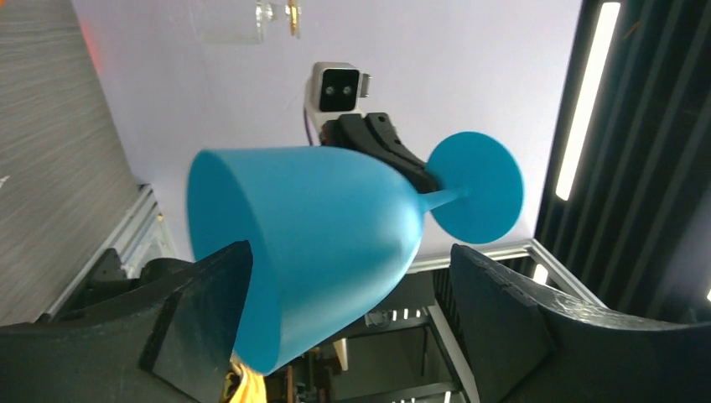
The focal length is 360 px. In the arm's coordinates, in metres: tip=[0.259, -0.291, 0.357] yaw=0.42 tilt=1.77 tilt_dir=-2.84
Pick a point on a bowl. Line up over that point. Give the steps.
Bowl: at (319, 227)
Where the gripper would land: left of the picture
Offset right in the picture ≈ 0.000 m
Offset up in the picture ≈ -0.021 m
Picture right, in the arm's axes = (cos(yaw), sin(yaw)) = (cos(0.42), sin(0.42)) = (0.913, 0.408)
Picture up, in the arm's axes = (-sin(yaw), cos(yaw)) = (-0.408, 0.913)
Move = offset right × picture right + offset up × picture up = 0.000 × (0.913, 0.408) + (-0.021) × (-0.408, 0.913) = (0.009, -0.019) m
Target = tip + move = (0.259, -0.291) + (0.009, -0.019) = (0.268, -0.310) m
Length of the move = √(0.009² + (-0.019)²) = 0.021 m
Lined up already (within 0.02 m)? 0.021 ≥ 0.02, so no
